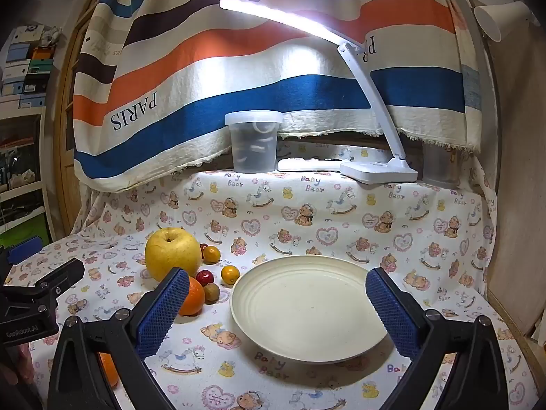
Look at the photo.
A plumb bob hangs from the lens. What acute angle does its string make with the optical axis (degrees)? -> 74
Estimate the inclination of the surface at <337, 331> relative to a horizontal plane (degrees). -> 2
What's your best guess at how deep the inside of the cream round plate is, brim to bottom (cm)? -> 1.9
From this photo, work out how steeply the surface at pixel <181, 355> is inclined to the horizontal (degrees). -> 0
